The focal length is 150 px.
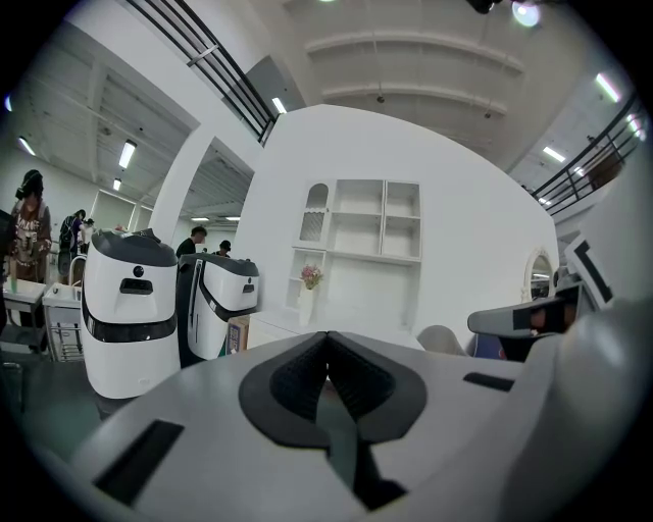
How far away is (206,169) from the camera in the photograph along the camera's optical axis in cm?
208.7

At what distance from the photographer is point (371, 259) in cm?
120.2

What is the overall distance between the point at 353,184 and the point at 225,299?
1406 millimetres

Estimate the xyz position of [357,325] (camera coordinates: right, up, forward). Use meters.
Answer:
(0.218, -0.452, 1.009)

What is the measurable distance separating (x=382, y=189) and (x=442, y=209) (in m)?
0.572

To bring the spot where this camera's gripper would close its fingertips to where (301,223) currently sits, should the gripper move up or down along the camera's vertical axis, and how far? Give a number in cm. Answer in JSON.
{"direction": "up", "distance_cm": 35.9}

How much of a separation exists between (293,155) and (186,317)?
6.930 feet

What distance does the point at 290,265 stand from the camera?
4.046 ft

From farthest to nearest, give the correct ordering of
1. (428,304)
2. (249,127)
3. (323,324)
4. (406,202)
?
(249,127)
(406,202)
(428,304)
(323,324)

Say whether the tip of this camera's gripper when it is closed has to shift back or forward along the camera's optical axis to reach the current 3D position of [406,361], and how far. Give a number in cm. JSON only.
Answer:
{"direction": "back", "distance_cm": 4.4}

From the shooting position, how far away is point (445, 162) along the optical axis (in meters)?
1.184

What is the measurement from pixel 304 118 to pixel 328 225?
2.061m

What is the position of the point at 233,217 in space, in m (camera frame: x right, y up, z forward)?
(-2.655, 1.231, 3.936)

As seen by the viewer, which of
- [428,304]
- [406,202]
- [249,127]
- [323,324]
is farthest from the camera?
[249,127]

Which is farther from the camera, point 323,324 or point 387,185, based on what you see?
point 387,185

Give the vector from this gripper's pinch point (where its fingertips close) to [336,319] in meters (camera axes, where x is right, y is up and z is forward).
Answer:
(0.067, -0.387, 0.993)

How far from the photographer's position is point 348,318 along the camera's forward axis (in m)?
1.175

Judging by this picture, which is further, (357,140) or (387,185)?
(357,140)

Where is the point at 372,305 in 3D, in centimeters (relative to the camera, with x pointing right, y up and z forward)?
(38.8, -37.3, 122.5)

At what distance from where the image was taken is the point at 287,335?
76.4cm

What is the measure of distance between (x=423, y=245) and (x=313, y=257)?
3.192ft

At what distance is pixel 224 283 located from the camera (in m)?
1.038

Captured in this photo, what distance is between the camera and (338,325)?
3.144 ft

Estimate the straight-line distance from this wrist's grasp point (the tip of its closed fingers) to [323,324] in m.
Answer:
0.902

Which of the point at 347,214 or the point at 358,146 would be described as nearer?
the point at 347,214

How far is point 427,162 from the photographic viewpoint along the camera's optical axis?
4.063 feet

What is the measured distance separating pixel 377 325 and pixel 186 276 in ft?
5.199
